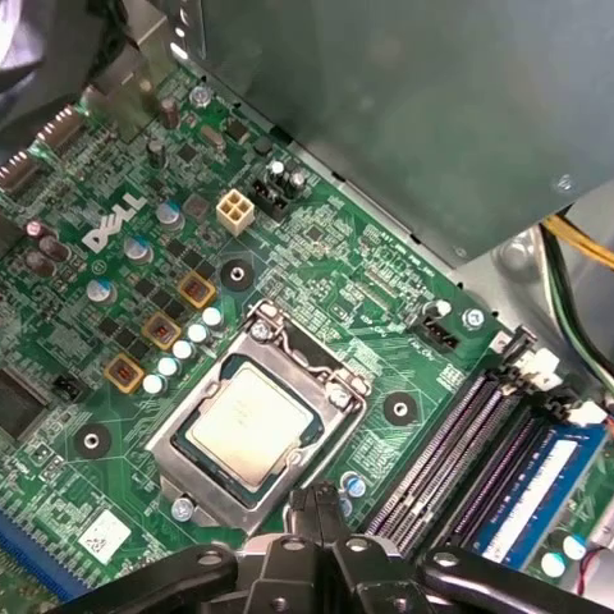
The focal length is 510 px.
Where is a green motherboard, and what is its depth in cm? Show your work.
Position in the image: (31, 338)
Edges: (29, 534), (314, 172)
Size in the image = sqrt((314 - 29)^2 + (534 - 172)^2) = 461 px
True size ≈ 16.0 cm
Depth = focal length * true size / size in the image = 510 * 16.0 / 461 = 17.7 cm
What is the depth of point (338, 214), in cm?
19.1
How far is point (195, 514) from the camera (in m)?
0.167
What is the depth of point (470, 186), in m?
0.153
